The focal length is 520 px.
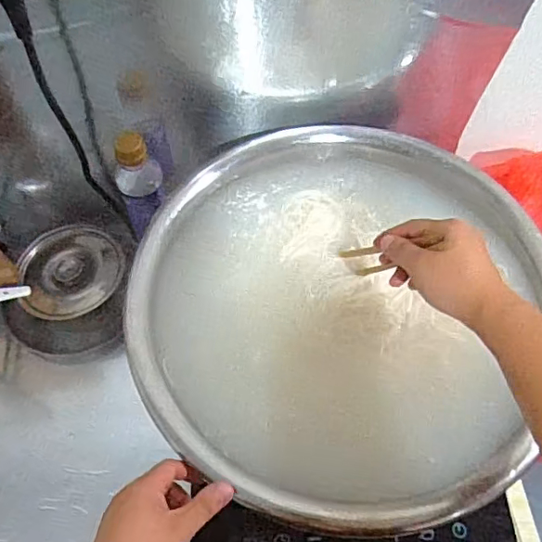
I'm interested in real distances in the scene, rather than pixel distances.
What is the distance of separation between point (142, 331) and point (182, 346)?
1.56 inches

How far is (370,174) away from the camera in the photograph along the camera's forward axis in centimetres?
60.0

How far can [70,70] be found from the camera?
59.5 cm

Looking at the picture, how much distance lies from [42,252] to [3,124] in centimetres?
18.7

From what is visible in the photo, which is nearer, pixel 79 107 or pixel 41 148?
pixel 79 107

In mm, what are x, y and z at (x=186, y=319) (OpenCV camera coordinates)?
(-83, 47, 510)

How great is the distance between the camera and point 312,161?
60.0 cm

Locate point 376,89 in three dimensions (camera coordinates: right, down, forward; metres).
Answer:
(0.148, -0.256, 0.740)

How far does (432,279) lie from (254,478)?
214 millimetres

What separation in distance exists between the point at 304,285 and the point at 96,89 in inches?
13.53

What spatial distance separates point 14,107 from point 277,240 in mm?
433

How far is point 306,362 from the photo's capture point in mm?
490

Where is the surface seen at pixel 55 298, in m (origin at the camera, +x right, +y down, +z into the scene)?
(-0.277, 0.035, 0.675)

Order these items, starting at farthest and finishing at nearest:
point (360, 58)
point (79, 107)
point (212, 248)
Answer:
point (360, 58), point (79, 107), point (212, 248)

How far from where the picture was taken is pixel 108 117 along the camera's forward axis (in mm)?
647

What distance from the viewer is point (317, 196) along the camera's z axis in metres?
0.596

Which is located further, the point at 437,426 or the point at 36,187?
the point at 36,187

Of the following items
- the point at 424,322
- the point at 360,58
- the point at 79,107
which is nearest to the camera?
the point at 424,322

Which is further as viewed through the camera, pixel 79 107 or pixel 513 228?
pixel 79 107

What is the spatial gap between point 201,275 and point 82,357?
0.302 metres

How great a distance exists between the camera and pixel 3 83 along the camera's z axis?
0.688 metres

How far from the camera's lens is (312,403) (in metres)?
0.470

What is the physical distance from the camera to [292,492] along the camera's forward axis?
1.405ft
